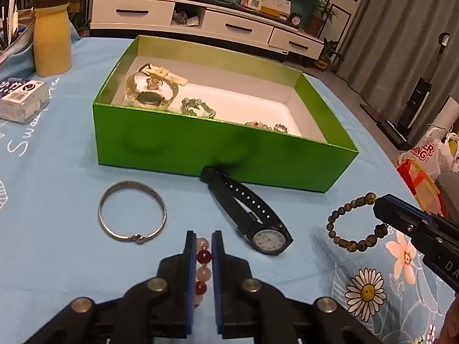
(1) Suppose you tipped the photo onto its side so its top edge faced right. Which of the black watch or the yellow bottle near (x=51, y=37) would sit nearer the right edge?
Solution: The yellow bottle.
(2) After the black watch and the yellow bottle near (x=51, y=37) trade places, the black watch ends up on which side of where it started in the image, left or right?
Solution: Left.
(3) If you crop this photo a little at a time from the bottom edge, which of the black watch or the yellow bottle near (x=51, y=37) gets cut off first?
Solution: The black watch.
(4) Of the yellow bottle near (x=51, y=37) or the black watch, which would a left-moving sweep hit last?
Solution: The yellow bottle.
